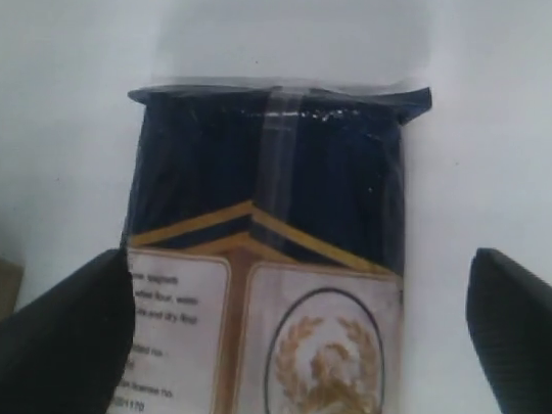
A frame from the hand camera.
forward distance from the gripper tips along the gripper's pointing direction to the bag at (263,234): 2.3 cm
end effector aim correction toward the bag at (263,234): 1.1 cm left, 0.0 cm up
